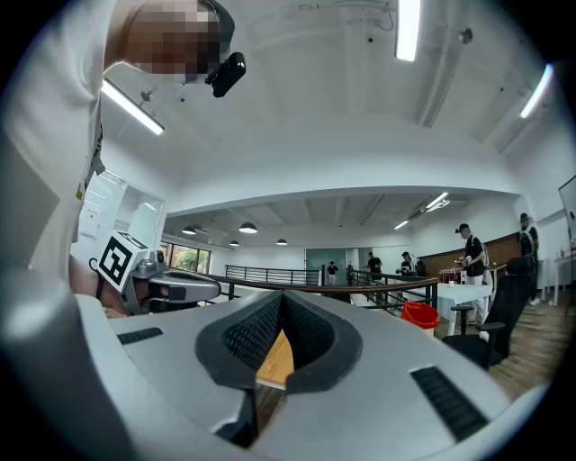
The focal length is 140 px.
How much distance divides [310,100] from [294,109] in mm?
337

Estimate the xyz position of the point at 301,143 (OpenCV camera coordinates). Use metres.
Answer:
(0.284, -1.357, 2.027)

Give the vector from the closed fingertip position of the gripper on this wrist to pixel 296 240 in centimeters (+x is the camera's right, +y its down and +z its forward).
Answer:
(72.7, 79.0, 752.9)

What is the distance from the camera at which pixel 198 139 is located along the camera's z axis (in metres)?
2.47

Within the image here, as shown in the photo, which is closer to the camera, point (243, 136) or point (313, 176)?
point (313, 176)

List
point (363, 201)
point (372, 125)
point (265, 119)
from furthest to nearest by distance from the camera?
point (363, 201)
point (265, 119)
point (372, 125)

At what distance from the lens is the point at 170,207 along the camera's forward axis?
104.37 inches

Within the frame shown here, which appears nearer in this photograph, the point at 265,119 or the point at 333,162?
the point at 333,162

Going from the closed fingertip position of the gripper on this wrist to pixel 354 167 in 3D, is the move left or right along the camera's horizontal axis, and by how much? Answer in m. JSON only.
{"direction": "right", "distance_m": 0.975}

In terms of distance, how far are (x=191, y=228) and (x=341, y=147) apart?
5557 mm

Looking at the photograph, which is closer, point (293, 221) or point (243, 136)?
point (243, 136)

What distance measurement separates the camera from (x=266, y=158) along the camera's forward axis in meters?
2.14

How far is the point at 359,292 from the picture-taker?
4.230 feet

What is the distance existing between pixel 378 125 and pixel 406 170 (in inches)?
38.97

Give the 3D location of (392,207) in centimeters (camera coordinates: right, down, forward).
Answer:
(450.4, -76.3, 470.6)

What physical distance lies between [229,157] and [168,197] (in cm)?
176.2

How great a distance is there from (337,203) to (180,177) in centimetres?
530.9

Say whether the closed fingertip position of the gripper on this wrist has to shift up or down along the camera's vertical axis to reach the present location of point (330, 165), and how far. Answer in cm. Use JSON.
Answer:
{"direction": "up", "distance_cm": 91.2}

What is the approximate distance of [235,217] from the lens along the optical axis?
672.7 centimetres

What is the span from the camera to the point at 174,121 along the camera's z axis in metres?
1.91

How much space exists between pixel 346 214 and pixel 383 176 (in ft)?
16.07

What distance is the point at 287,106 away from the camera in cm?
200.6

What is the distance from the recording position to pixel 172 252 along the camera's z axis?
565.0cm

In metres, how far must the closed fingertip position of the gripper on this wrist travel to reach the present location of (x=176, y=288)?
0.16

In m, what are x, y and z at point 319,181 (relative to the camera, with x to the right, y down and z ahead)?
(0.485, -0.599, 1.741)

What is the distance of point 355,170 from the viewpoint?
1645mm

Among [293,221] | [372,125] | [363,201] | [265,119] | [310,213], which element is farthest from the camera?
[293,221]
